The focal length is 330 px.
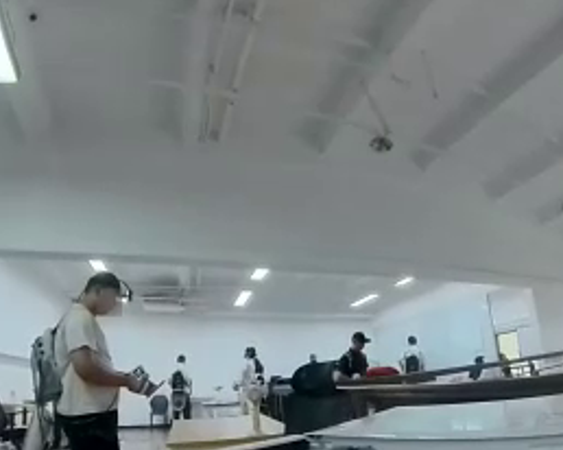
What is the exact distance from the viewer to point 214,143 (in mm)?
3606

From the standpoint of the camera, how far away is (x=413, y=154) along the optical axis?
4.05 m

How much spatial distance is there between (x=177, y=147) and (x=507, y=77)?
11.288ft

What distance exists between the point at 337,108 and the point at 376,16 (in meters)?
1.02

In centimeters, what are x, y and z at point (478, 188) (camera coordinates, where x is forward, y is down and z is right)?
(453.4, -65.7, 300.4)

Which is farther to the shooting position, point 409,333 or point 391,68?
point 409,333

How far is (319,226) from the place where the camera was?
360.8 cm

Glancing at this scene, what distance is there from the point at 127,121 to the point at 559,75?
440.9 cm

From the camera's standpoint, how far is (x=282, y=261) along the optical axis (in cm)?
333.2

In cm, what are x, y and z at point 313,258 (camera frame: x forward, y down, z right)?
(341.0, 34.8, 32.4)

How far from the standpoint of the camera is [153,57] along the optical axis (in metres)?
2.71

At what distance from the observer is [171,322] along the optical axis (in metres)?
5.65

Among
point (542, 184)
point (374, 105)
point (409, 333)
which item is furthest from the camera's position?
point (409, 333)

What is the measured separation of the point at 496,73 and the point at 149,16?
10.333 feet

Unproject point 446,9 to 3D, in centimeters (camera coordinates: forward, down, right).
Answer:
(234.3, -185.0, 125.8)

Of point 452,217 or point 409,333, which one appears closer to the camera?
point 452,217

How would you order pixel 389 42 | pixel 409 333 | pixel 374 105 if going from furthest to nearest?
pixel 409 333 > pixel 374 105 > pixel 389 42

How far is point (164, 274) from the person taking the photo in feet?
18.45

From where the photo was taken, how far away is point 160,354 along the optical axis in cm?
537.3

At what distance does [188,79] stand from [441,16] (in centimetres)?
215.3

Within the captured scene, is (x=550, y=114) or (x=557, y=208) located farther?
(x=557, y=208)

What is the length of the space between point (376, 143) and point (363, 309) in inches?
147.46

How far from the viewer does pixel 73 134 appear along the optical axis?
3.26 metres
